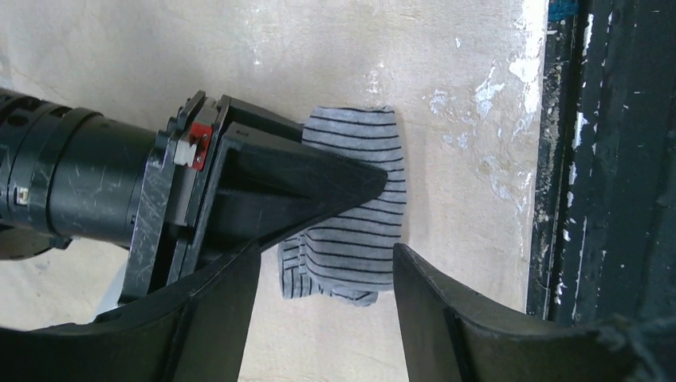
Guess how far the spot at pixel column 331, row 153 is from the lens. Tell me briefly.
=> 16.6 centimetres.
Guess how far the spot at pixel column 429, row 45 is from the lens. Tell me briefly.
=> 18.4 centimetres.
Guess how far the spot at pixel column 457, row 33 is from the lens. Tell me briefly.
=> 18.0 centimetres.
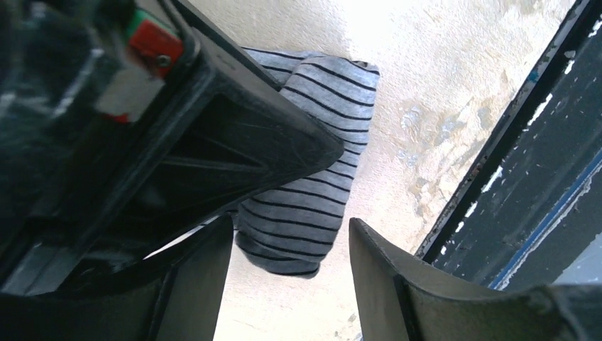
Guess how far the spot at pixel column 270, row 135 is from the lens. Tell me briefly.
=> 9.5 centimetres.
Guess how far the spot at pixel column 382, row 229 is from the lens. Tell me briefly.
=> 19.5 centimetres.
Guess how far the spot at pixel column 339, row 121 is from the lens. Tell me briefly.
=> 12.7 centimetres.
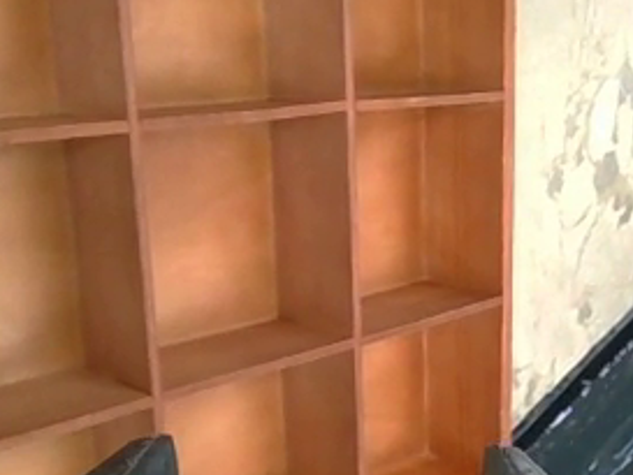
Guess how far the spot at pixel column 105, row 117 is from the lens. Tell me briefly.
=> 30.0 centimetres.
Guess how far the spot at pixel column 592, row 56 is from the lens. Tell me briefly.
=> 51.3 centimetres.
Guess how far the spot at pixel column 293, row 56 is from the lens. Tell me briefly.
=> 36.4 centimetres.
